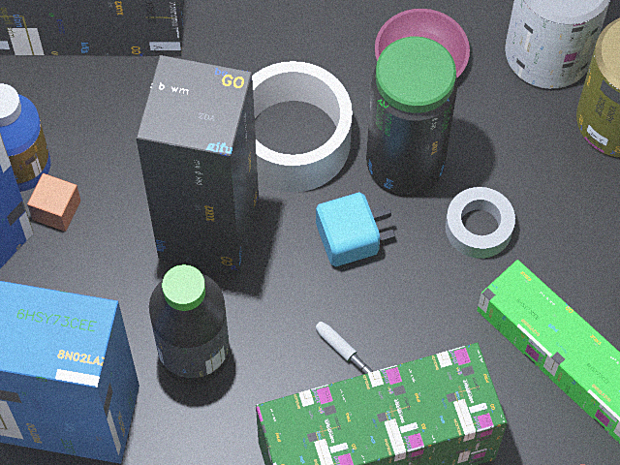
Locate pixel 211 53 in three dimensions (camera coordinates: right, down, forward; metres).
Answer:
(-0.083, -0.151, 1.463)

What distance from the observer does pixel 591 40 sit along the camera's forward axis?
139.2 centimetres

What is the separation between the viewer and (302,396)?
1.241 metres

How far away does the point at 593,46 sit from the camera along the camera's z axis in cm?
141.2

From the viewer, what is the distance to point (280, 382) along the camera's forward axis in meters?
1.340

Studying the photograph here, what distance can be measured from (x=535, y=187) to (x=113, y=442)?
1.331 feet

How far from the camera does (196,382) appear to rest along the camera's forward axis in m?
1.334

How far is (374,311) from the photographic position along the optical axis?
4.478 feet

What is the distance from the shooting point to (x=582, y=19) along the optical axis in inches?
53.27

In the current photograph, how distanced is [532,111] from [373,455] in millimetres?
366

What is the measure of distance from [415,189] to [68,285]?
287 mm

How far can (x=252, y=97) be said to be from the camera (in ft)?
4.090

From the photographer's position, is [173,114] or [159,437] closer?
[173,114]

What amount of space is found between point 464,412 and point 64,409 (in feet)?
0.929

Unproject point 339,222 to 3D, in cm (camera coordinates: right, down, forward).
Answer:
(2.3, -0.8, 135.6)

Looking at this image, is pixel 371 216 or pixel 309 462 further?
pixel 371 216

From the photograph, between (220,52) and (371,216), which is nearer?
(371,216)

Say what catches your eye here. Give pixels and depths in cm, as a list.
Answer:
- cube (54, 201): 137.1 cm
